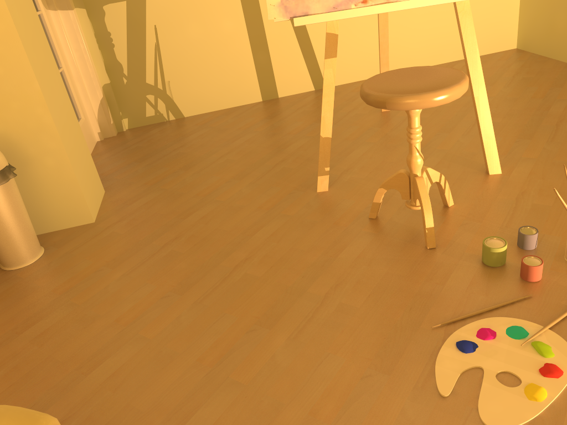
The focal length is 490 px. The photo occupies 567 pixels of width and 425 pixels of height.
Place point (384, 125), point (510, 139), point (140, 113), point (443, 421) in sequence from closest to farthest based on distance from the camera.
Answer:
point (443, 421)
point (510, 139)
point (384, 125)
point (140, 113)

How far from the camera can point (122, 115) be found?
11.4 ft

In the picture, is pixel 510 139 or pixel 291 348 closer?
pixel 291 348

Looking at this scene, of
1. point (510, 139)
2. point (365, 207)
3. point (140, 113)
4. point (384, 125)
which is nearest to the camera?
point (365, 207)

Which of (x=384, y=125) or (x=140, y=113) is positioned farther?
(x=140, y=113)

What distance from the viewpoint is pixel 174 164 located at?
2796 millimetres

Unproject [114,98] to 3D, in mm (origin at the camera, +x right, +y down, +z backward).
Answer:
(-1166, -791, -3395)

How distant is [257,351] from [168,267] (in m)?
0.62

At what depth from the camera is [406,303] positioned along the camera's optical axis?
59.0 inches

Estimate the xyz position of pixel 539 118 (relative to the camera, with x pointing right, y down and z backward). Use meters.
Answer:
(1.33, -0.49, -2.55)

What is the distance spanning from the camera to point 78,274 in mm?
1941

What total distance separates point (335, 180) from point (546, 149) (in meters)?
0.96

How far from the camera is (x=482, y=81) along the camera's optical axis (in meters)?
1.99

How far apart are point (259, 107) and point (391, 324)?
2.38 metres

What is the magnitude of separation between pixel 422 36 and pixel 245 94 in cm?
137

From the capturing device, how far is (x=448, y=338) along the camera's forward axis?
1.34 m

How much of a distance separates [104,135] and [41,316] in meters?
1.96

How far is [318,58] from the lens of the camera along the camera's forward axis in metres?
3.54

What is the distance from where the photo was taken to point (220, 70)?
3457 mm

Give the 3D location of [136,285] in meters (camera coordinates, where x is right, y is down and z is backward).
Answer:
(-0.54, 0.27, -1.81)

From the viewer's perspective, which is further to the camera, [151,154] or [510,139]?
[151,154]

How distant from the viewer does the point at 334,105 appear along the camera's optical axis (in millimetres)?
3260

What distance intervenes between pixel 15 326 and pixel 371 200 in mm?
1432
